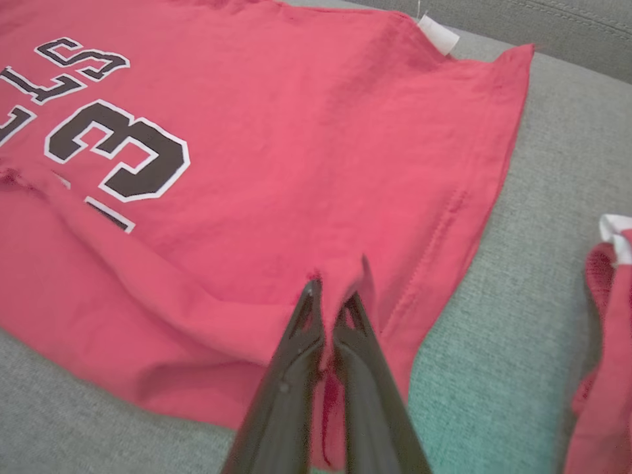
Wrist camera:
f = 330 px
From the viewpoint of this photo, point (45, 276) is 138 millimeters away.
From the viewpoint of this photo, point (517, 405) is 114 millimeters away.
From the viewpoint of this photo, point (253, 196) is 153 millimeters away.
